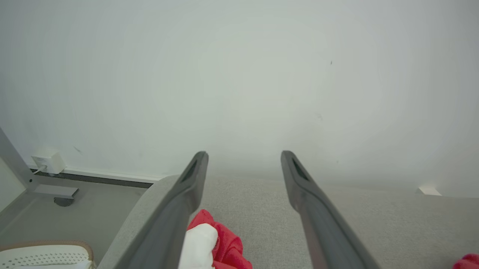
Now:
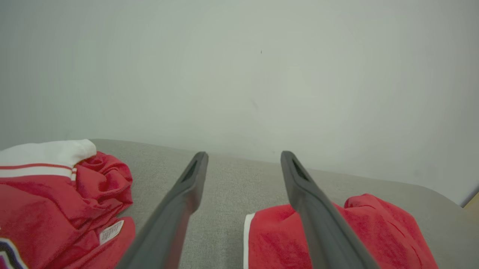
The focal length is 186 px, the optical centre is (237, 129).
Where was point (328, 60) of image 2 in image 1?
[435, 63]
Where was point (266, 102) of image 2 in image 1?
[350, 114]
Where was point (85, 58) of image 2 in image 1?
[165, 82]
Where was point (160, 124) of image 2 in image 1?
[236, 138]
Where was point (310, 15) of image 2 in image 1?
[419, 11]
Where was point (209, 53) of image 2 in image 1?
[290, 67]
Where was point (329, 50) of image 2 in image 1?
[438, 52]
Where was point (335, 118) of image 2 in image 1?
[432, 127]
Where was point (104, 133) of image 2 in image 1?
[184, 147]
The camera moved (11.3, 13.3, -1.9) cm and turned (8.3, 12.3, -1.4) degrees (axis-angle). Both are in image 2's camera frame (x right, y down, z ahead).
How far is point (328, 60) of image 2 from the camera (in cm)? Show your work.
Match in image 1: (435, 63)
Lens distortion: too large to triangulate
Depth ~ 57.6 cm
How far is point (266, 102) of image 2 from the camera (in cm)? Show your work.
Match in image 1: (350, 114)
Lens distortion: small
With the camera's turn undone = (350, 114) rotated by (-8.3, -12.3, 1.4) degrees = (301, 143)
Parallax in y = 143 - 102 = 41 px
Pixels from centre = 143 - 129 = 14 px
Depth = (focal length * move down - pixels from centre * move ahead) / parallax = (186 * 13.3 - 14 * (-1.9)) / 41 = (2473.8 - (-26.6)) / 41 = 2500.4 / 41 = 61.0 cm
